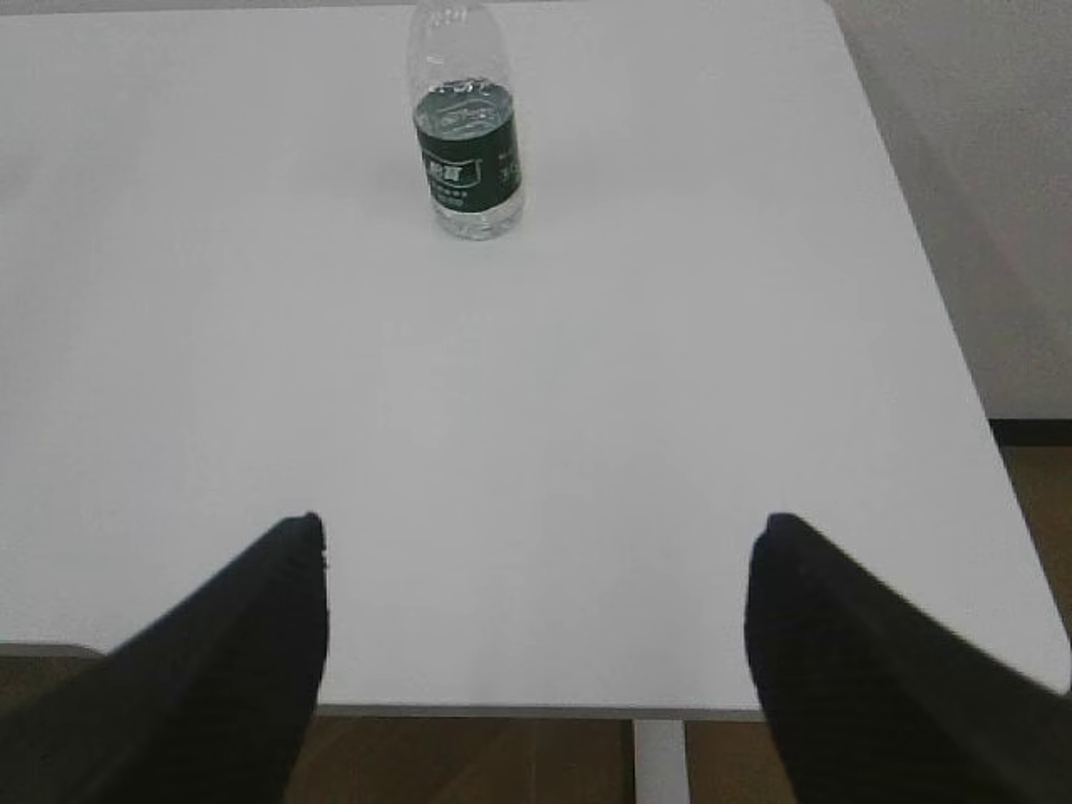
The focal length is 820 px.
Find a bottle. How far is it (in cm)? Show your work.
Pixel: (459, 67)
Opposite edges: (415, 124), (513, 113)
Apparent size = √((513 − 415)² + (124 − 113)²) = 99 px
Real size ≈ 5.5 cm
Distance = focal length × real size / apparent size = 820 × 5.5 / 99 = 45.6 cm
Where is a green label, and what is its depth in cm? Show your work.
Pixel: (474, 175)
Opposite edges: (425, 172), (518, 161)
Apparent size = √((518 − 425)² + (172 − 161)²) = 94 px
Real size ≈ 5.5 cm
Distance = focal length × real size / apparent size = 820 × 5.5 / 94 = 48.0 cm
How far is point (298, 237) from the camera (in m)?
0.521
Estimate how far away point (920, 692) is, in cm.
7.4
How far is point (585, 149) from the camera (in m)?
0.565
